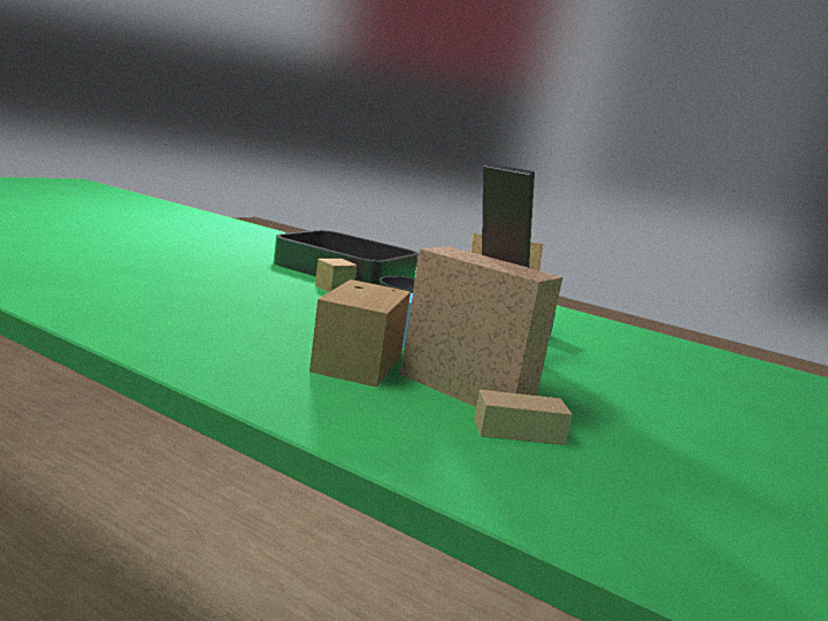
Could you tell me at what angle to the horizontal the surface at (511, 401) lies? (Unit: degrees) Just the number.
1
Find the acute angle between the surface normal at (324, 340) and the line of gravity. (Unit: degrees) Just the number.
90
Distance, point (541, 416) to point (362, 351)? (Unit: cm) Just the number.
17.2
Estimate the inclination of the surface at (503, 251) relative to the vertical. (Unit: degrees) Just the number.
18
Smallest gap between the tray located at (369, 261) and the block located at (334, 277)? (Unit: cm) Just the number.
0.9
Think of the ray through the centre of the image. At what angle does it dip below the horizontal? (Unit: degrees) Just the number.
15
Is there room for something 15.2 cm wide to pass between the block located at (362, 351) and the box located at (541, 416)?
no
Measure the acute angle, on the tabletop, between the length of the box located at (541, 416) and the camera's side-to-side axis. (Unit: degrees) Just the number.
5
